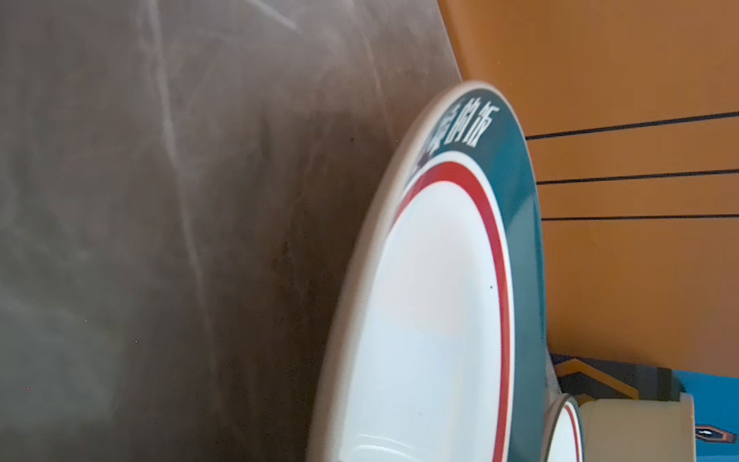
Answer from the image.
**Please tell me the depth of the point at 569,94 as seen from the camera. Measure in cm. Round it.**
26 centimetres

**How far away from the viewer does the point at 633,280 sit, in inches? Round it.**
15 inches

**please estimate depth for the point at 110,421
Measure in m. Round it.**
0.07 metres

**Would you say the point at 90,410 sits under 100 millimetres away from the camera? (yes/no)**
Yes

